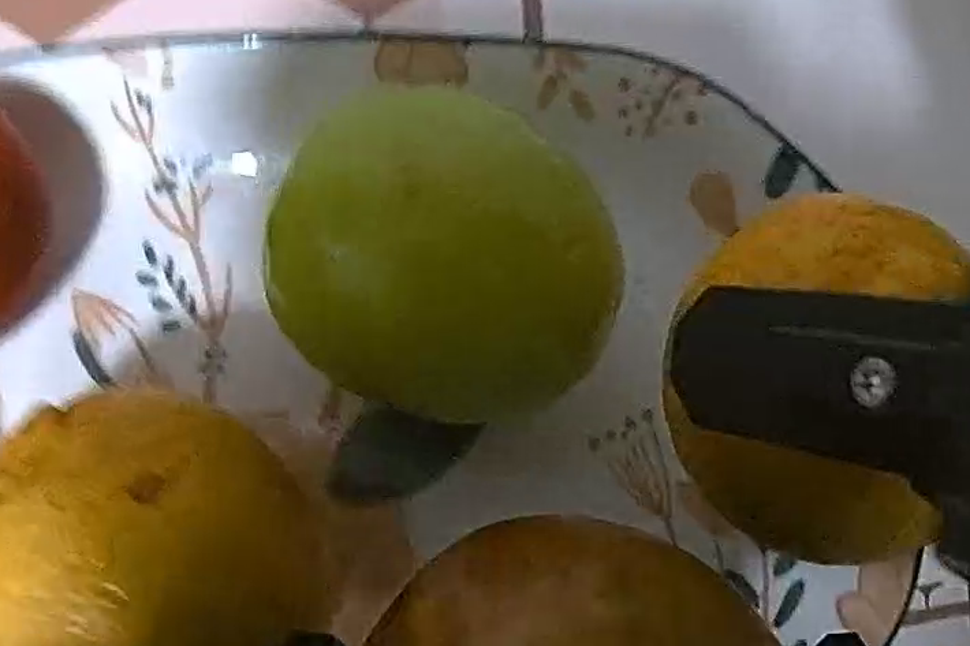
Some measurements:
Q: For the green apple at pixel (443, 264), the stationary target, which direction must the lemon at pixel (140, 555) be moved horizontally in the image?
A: right
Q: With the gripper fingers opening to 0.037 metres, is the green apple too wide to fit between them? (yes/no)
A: yes
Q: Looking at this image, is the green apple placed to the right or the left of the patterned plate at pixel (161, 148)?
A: right
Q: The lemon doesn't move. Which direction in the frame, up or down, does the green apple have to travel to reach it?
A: down
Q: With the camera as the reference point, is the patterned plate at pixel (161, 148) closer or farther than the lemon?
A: farther
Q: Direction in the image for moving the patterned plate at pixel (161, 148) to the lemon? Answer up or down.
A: down
